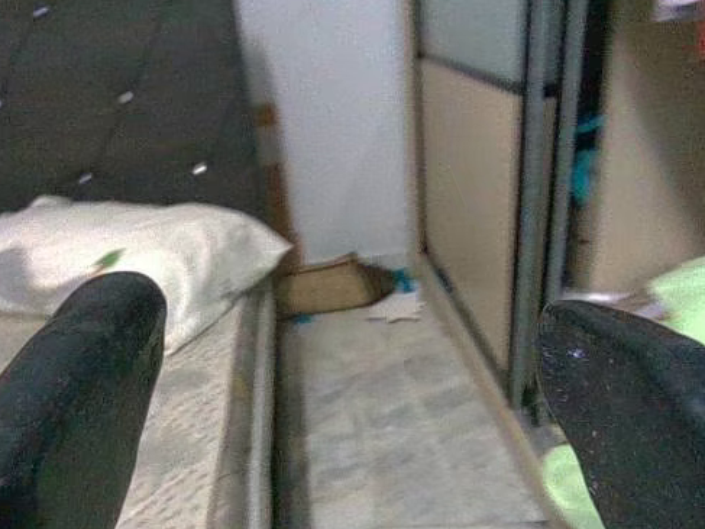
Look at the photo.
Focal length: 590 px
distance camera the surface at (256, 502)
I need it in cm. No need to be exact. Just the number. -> 69
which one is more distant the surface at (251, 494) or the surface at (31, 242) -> surface at (31, 242)
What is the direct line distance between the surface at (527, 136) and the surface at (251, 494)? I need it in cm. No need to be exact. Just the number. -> 69
